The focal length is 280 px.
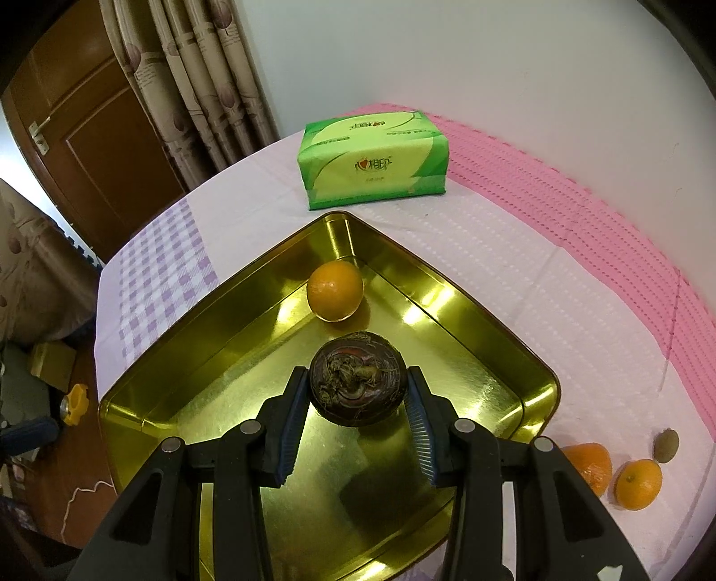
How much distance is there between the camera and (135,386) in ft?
0.47

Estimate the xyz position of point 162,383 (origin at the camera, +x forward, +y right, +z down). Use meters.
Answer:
(0.161, -0.142, 0.059)

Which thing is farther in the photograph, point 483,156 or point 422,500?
point 483,156

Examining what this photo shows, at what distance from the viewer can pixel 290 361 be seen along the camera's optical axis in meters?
0.18

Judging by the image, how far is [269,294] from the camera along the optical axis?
0.610ft

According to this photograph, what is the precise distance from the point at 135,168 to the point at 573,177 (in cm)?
134.2

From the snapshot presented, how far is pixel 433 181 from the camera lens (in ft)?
0.75

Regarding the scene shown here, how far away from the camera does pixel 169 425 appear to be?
160 millimetres

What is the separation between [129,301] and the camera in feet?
0.79

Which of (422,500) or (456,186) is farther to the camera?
(456,186)

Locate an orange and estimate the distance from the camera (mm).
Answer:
(334, 291), 163 mm

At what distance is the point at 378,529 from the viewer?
0.370 feet

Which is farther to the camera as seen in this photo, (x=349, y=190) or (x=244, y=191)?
(x=244, y=191)

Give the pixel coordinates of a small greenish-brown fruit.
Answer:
[667, 445]

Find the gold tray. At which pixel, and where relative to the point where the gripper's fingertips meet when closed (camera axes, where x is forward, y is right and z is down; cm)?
[448, 286], offset (0.5, 4.6, -4.5)

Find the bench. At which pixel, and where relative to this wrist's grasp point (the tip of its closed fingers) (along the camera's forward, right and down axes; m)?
(537, 277), offset (0.051, 0.141, -0.056)

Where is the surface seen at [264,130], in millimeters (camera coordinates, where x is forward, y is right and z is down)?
(888, -357, -681)

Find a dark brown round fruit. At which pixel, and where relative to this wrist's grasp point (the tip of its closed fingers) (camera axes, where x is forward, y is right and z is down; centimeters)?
(358,385), offset (-2.8, 0.0, -0.6)

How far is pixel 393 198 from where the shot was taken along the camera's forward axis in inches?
9.83

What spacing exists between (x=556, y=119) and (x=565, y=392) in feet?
1.02

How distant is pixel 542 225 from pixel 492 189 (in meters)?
0.07

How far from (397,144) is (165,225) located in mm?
320
